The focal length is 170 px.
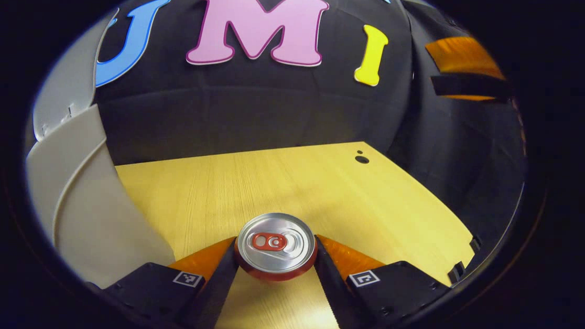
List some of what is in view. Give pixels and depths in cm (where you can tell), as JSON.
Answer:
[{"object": "pop can", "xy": [275, 245], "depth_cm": 11.1}, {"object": "desktop garbage bin", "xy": [80, 201]}, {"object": "pale wood-grain bench", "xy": [282, 186], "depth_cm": 45.8}]

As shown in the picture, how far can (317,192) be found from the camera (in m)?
0.448

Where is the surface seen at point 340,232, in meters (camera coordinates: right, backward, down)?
(0.109, -0.333, 0.170)

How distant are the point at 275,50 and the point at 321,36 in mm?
152

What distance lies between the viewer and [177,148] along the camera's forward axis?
1.477ft

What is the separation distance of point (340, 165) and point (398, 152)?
0.457 meters

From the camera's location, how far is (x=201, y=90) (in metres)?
0.354

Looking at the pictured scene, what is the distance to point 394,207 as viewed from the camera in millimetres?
411

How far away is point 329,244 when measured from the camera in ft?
0.415

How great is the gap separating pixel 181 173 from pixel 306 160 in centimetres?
41.1

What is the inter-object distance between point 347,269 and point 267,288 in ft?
0.651

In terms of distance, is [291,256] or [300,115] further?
[300,115]

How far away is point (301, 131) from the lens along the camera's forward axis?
59.5cm

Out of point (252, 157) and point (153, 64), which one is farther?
point (252, 157)

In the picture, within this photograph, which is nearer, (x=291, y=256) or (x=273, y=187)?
(x=291, y=256)

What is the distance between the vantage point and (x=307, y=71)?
0.422m

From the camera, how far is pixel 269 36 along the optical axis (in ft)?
1.008

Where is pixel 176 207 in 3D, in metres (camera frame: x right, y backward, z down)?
(-0.277, -0.324, 0.120)
